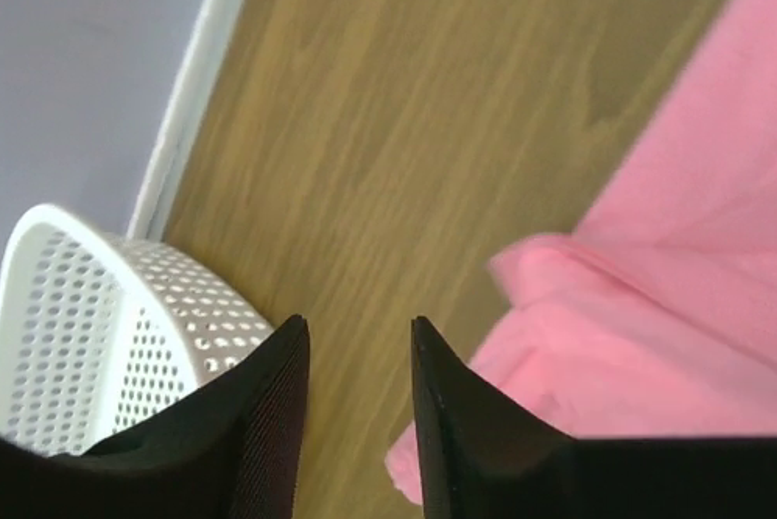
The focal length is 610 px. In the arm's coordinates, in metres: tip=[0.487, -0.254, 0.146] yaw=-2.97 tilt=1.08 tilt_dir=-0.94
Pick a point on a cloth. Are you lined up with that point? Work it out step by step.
Cloth: pixel (706, 307)
Going straight down, the gripper lands at: (554, 298)
Gap right in the image ≈ 0.052 m
Gap up in the image ≈ -0.002 m
Image right, in the arm's axes = (cos(yaw), sin(yaw)) = (cos(-2.97), sin(-2.97)) = (-0.985, -0.171)
Image up, in the arm's axes = (-sin(yaw), cos(yaw)) = (0.171, -0.985)
Move = gap right · image right + gap up · image up = 0.052 · (-0.985, -0.171) + (-0.002) · (0.171, -0.985) = (-0.052, -0.007) m
Goal = tip + move = (0.487, -0.254) + (-0.052, -0.007) = (0.435, -0.261) m
Distance to move = √((-0.052)² + (-0.007)²) = 0.052 m
Lined up (within 0.02 m)? 0.052 ≥ 0.02, so no
